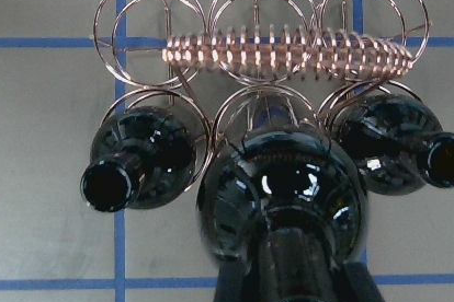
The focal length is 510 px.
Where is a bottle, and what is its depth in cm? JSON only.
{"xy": [144, 150], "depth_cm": 29.7}
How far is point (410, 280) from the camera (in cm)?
50.3
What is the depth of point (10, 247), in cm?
49.1
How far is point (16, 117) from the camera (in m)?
0.495
